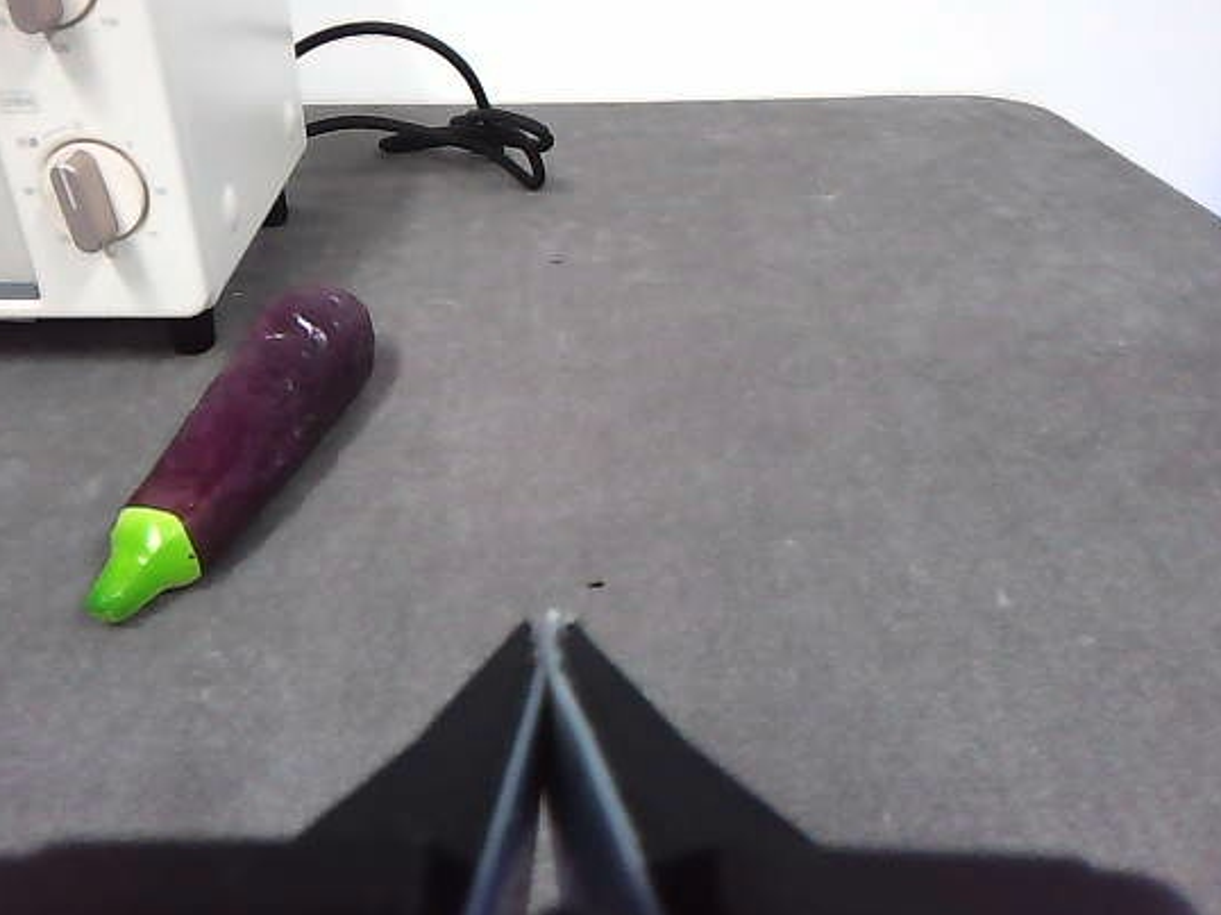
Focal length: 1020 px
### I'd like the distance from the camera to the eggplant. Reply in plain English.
Close to 35.3 cm.

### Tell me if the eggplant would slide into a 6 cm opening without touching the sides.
yes

